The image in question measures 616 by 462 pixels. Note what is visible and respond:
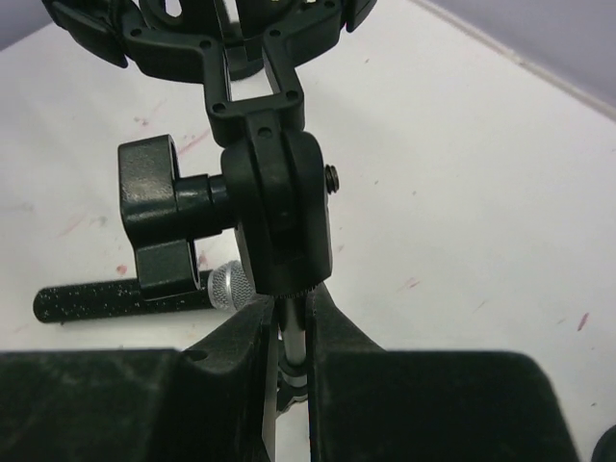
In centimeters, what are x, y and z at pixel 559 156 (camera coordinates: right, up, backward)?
(28.5, 8.8, -42.8)

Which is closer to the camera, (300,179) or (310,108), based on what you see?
(300,179)

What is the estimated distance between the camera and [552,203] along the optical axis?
40.4 cm

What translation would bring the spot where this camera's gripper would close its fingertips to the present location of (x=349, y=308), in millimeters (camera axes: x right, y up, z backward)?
(45, -56, -230)

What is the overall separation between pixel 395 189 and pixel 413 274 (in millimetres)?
103

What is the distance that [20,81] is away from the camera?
57.4 centimetres

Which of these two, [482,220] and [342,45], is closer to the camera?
[482,220]

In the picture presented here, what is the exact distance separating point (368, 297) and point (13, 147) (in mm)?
522

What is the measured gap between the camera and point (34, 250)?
0.445 meters

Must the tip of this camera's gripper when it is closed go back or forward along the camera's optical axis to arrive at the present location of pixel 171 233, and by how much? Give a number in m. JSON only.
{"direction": "back", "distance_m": 0.042}

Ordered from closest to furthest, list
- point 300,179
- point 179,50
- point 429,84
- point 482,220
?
1. point 300,179
2. point 179,50
3. point 482,220
4. point 429,84

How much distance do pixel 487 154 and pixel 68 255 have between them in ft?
1.650

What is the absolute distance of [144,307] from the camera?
0.377 metres

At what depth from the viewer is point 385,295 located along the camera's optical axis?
38.1 cm

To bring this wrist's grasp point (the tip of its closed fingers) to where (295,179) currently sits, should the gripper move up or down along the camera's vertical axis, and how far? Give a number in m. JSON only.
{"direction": "up", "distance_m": 0.033}

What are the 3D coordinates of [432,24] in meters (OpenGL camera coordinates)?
(0.175, 0.299, -0.537)

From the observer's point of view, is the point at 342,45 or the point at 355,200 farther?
the point at 342,45

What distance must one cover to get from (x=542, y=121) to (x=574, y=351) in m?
0.268

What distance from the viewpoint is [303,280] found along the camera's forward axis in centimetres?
10.4

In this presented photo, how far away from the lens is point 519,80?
479 mm

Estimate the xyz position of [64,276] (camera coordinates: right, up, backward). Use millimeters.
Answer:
(-281, -50, -427)

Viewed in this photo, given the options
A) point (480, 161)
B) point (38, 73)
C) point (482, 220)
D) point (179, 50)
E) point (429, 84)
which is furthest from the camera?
point (38, 73)

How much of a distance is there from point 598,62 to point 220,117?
519mm

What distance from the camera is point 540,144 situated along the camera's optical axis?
0.437 metres

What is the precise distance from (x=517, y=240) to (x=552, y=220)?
46 mm

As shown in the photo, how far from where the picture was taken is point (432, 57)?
510 millimetres

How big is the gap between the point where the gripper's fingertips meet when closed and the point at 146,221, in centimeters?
6.4
